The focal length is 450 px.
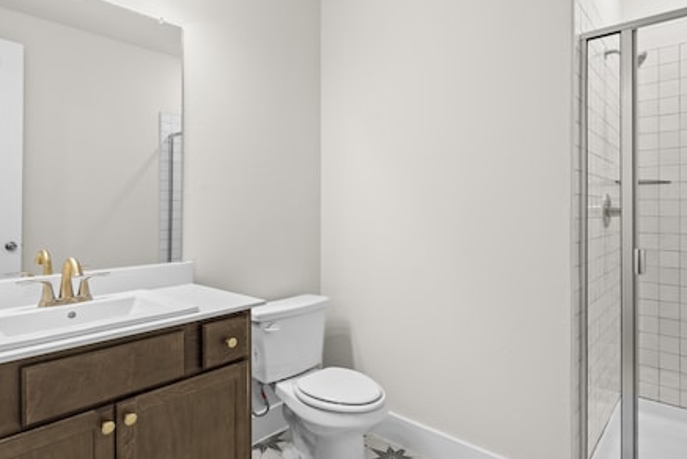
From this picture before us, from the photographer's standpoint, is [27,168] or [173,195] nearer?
[27,168]

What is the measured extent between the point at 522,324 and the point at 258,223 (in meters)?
1.33

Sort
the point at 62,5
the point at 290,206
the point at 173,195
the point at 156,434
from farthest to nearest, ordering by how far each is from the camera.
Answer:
the point at 290,206 > the point at 173,195 > the point at 62,5 > the point at 156,434

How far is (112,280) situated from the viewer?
72.4 inches

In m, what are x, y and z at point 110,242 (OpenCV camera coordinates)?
(-0.89, 0.05, 1.85)

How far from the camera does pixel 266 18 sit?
2.29 m

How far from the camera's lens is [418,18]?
2.10m

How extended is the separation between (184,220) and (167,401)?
0.86 m

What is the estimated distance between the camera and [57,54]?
1.69m

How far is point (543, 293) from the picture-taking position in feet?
5.64

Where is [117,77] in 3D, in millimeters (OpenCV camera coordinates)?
(-877, -598, 1841)

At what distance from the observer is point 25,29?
163 centimetres

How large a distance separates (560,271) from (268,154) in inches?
58.4

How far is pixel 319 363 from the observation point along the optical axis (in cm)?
229

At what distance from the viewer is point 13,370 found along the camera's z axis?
1.17 m

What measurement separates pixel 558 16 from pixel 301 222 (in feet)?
5.19

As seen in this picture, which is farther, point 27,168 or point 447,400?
point 447,400

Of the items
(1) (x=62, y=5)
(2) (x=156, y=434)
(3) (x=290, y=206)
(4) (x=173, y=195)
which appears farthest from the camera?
(3) (x=290, y=206)

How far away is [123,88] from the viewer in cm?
186

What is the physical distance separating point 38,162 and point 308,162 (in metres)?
1.23

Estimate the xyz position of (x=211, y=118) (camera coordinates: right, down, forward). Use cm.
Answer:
(-59, -51, 211)

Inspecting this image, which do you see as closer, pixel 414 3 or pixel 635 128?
pixel 635 128

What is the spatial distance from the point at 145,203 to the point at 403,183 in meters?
1.15
